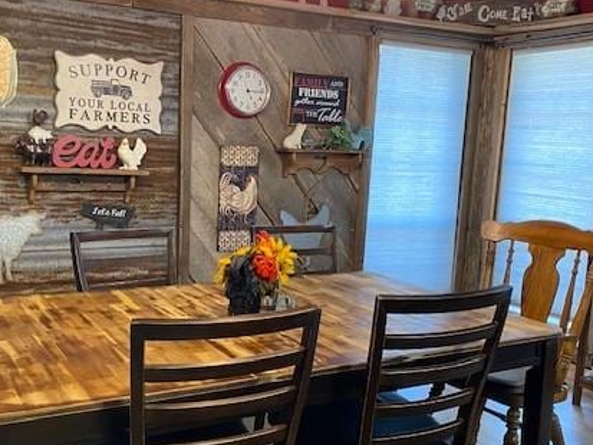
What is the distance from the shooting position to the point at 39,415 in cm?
141

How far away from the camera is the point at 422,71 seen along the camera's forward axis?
4.45m

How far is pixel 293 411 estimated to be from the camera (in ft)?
5.39

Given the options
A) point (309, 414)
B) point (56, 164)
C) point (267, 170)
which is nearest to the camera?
point (309, 414)

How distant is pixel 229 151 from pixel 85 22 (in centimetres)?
99

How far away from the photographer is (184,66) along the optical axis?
3.62 meters

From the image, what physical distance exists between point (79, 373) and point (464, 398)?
1.03m

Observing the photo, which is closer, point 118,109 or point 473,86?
point 118,109

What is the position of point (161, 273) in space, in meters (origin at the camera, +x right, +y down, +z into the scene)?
(-0.57, 0.21, 2.85)

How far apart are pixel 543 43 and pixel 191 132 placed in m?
2.26

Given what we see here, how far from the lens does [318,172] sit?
13.5 feet

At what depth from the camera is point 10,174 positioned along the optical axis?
326 cm

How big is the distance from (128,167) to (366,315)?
1742 millimetres

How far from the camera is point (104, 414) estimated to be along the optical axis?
1.48 metres

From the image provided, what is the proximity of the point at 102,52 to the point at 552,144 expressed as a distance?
2.73m

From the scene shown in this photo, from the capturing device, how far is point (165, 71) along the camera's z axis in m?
3.59

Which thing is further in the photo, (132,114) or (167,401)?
(132,114)

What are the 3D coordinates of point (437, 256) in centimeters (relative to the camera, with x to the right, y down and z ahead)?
(97, 23, 470)

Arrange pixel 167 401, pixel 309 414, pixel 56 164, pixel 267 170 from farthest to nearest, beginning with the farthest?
pixel 267 170 > pixel 56 164 > pixel 309 414 > pixel 167 401

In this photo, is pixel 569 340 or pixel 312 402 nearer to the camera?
pixel 312 402

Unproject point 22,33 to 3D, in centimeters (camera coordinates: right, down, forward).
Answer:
(-128, -88, 321)

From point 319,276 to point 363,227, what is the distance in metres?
1.40

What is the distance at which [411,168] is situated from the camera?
4.51 meters
